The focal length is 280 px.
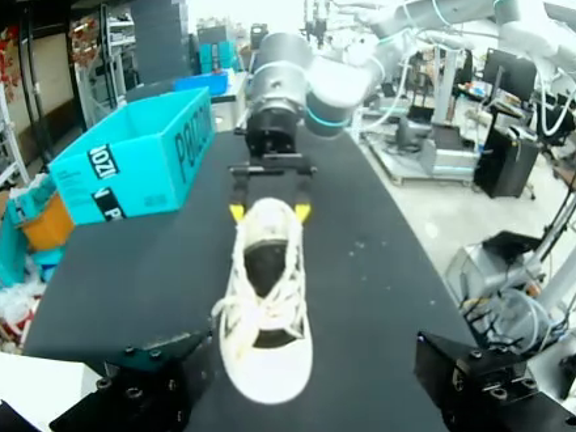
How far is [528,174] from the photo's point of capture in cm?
178.7

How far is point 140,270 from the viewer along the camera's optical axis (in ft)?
1.25

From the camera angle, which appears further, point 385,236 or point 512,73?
point 512,73

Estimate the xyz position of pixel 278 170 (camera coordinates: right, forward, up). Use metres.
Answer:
(-0.015, 0.413, 0.068)

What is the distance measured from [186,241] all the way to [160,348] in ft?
1.23

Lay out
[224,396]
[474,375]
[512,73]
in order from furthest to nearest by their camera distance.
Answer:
[512,73] → [224,396] → [474,375]

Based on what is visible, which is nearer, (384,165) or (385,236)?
(385,236)

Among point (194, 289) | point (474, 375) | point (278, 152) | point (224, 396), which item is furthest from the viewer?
point (278, 152)

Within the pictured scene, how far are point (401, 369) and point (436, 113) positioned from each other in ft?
7.89

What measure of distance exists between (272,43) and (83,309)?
541 millimetres

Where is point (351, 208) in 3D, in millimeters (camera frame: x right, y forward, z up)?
(116, 498, 14)

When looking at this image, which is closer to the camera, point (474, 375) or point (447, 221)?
point (474, 375)

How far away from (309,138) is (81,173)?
59.4 cm

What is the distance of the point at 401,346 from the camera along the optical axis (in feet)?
0.92

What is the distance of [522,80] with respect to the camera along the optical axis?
4.907 ft

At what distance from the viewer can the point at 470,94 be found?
2033 millimetres

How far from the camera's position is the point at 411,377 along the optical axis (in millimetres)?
248

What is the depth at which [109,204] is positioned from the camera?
0.46 metres

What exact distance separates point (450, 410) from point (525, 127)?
2.72 m

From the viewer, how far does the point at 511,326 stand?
0.77 metres

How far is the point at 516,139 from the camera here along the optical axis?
5.070 feet

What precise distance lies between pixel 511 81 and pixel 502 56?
0.28 m

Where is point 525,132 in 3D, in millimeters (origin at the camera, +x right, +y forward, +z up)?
(1929, 1589, 758)
